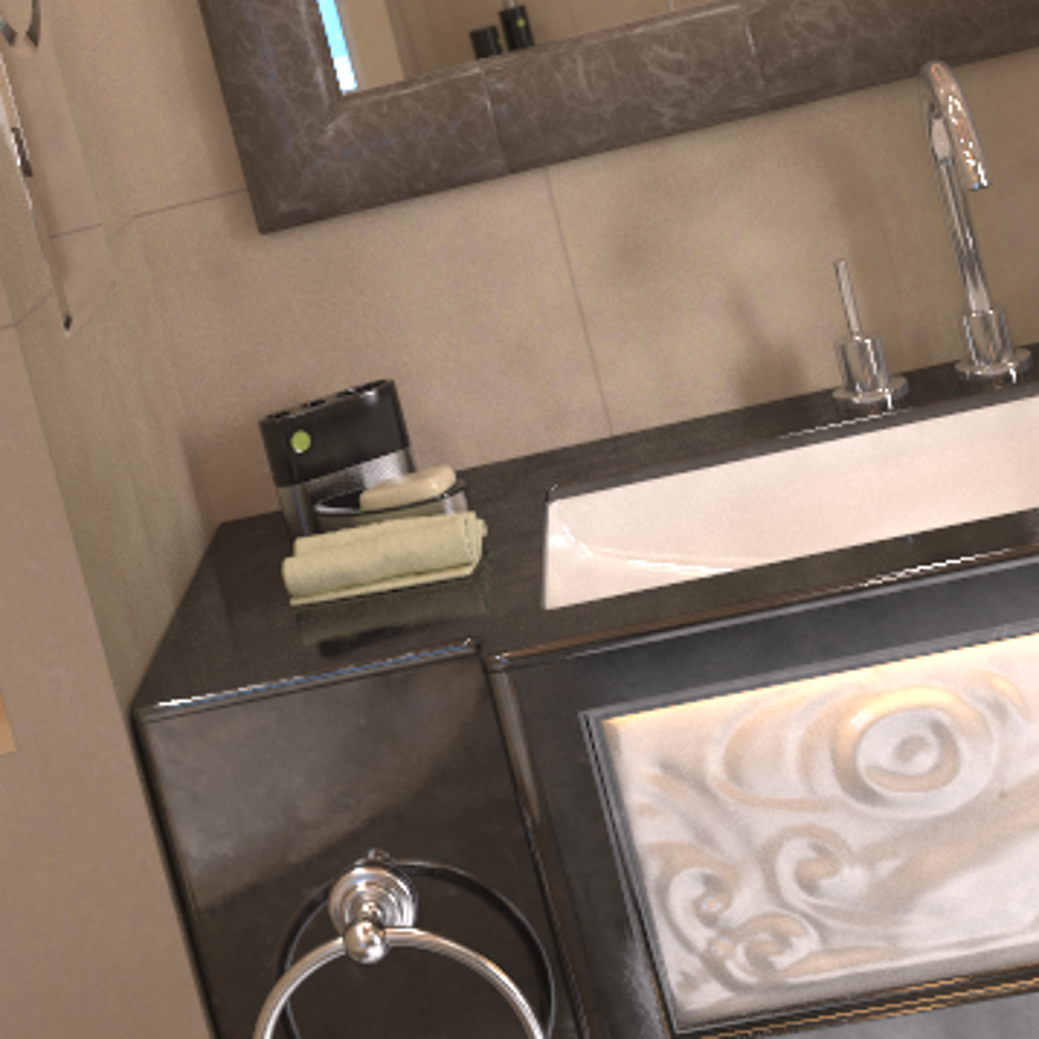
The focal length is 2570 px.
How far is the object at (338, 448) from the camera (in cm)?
215.4
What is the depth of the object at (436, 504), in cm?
206.1
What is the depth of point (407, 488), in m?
2.04
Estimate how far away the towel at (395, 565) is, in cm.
195.9
